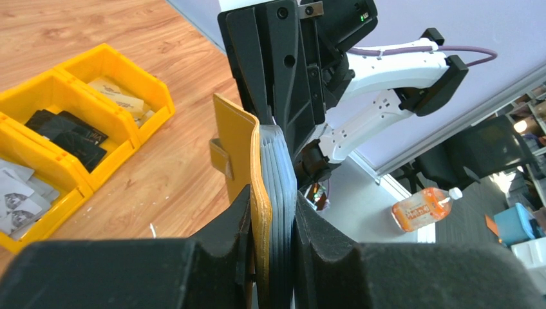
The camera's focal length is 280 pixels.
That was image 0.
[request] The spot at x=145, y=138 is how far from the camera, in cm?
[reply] 53.4 cm.
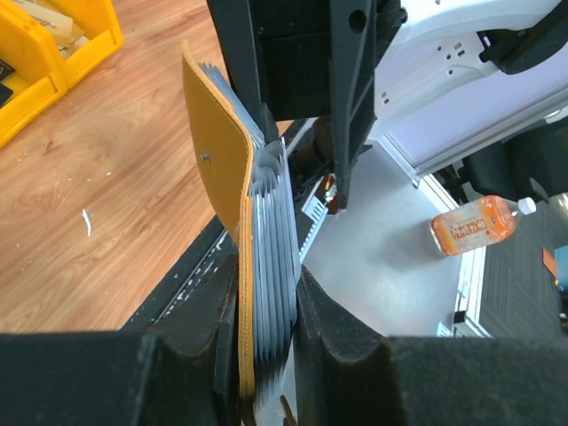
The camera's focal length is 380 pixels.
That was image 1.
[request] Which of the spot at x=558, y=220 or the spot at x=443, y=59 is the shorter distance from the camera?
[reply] The spot at x=443, y=59.
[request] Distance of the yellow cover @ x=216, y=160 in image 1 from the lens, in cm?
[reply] 16.0 cm.
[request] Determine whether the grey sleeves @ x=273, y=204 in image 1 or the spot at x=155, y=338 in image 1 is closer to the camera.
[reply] The spot at x=155, y=338 in image 1.
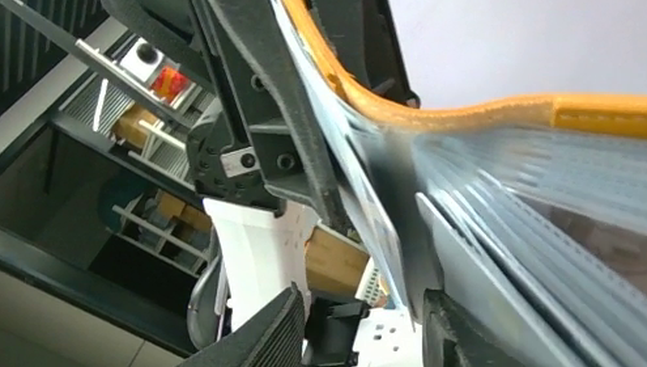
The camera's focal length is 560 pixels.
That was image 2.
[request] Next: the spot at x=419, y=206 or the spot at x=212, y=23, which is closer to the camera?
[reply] The spot at x=419, y=206.
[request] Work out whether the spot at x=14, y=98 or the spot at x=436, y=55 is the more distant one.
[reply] The spot at x=14, y=98.
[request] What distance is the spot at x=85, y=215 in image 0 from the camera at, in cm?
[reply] 44.2 cm.
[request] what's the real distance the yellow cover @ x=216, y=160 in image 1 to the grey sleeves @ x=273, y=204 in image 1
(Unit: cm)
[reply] 4.8 cm.
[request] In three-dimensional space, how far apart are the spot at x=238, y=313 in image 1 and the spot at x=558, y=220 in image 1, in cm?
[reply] 498.7 cm.
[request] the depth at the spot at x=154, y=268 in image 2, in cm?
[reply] 461.6 cm.
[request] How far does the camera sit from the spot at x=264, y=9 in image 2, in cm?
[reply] 18.0 cm.
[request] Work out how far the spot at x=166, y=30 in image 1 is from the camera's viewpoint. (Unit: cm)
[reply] 62.3 cm.
